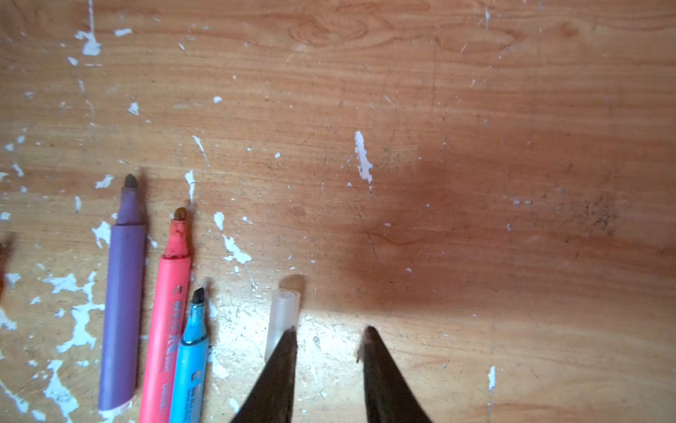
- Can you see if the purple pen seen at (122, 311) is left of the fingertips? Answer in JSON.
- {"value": true}
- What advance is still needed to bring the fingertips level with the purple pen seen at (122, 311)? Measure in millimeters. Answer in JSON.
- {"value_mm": 30}
